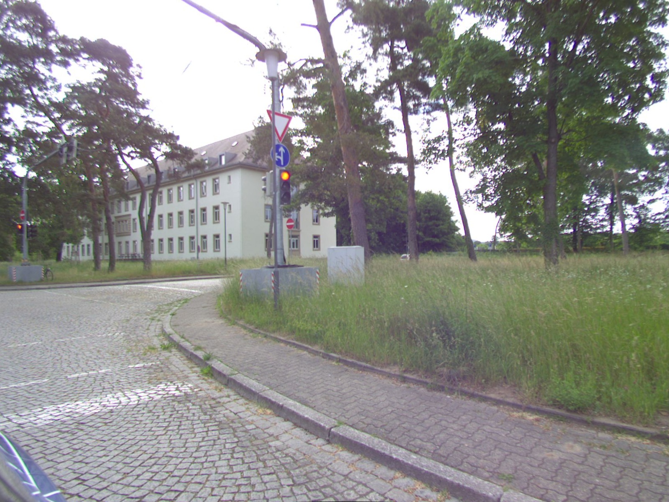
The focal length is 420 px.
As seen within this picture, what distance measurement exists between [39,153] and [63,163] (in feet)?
4.95

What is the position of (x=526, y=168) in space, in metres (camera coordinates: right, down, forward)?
(9.02, -3.75, 19.29)

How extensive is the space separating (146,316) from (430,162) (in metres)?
12.8

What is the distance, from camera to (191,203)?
5686cm

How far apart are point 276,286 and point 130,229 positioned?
227 feet

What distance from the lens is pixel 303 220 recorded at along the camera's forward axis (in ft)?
187

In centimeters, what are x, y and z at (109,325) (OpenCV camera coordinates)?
(-511, 164, 966)

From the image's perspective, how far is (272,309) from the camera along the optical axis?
853 cm

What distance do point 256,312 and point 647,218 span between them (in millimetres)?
92933

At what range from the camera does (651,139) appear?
16.0 m

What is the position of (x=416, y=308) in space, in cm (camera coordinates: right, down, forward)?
(116, 78, 587)

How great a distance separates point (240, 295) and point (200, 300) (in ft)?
17.2

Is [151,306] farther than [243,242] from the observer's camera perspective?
No

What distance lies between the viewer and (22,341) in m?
7.76

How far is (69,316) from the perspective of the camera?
11.2 meters

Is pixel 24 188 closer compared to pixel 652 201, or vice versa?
pixel 24 188

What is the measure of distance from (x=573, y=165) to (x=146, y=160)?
24026mm

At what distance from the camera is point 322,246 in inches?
2349

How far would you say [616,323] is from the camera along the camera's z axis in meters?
4.44

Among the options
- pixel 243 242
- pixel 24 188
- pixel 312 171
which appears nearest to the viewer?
pixel 312 171

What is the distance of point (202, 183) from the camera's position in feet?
181

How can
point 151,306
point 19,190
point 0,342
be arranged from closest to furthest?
point 0,342, point 151,306, point 19,190

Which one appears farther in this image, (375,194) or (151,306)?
(375,194)
